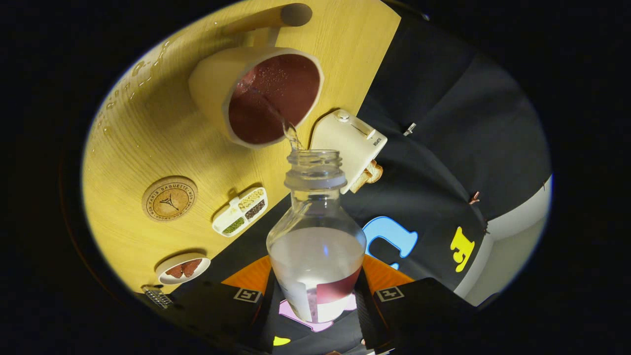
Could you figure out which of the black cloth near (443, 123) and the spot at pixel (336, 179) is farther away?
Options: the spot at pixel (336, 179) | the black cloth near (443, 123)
the black cloth near (443, 123)
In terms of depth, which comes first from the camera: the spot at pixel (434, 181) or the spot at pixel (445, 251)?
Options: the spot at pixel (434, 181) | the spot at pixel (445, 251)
the spot at pixel (445, 251)
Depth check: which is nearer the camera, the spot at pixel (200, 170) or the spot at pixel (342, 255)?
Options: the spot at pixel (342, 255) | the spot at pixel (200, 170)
the spot at pixel (342, 255)
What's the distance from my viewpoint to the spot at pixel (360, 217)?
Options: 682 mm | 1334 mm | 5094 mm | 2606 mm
682 mm
